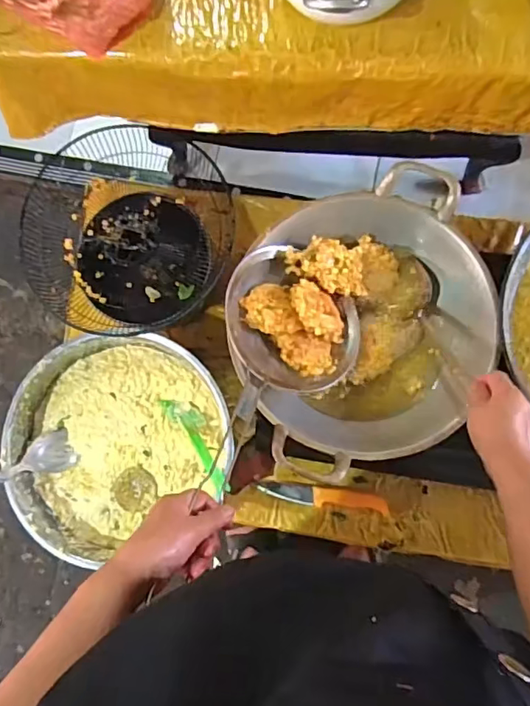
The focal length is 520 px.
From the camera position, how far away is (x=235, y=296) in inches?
28.61

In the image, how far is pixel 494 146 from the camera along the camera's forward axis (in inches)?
41.96

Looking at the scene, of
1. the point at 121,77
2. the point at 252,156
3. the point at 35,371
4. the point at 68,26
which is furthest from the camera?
the point at 252,156

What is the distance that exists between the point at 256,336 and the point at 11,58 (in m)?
0.50

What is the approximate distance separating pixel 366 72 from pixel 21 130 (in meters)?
0.52

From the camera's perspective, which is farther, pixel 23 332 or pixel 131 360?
pixel 23 332

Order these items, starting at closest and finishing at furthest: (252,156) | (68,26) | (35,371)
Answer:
(68,26), (35,371), (252,156)

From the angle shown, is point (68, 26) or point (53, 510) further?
point (53, 510)

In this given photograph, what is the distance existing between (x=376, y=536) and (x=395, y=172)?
59.7 cm

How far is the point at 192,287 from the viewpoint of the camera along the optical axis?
86.5 cm

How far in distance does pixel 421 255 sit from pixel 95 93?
1.754 ft

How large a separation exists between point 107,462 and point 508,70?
813mm

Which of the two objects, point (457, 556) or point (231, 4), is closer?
point (231, 4)

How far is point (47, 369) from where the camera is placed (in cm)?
86.9

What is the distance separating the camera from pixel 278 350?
0.77 m

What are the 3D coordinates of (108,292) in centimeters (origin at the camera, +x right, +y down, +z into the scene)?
(-27.3, -10.5, 89.3)

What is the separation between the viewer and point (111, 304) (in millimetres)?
894

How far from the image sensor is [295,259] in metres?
0.77

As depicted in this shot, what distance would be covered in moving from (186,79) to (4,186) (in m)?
0.90

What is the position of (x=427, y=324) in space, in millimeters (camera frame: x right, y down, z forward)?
(242, -43, 808)

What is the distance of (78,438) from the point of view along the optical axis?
0.90 meters

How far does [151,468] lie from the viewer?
89.3 cm

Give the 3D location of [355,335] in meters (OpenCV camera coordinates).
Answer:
(0.133, -0.026, 0.799)
